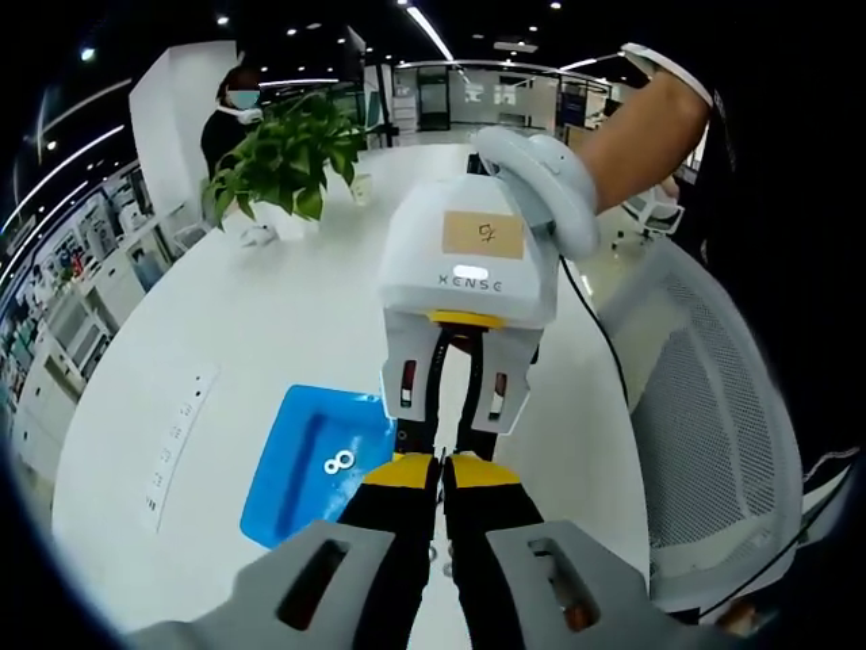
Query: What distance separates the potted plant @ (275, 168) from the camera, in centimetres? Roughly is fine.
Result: 44 centimetres
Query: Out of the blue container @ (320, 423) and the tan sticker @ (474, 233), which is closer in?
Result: the tan sticker
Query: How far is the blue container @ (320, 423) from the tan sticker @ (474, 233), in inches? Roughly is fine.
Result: 11 inches
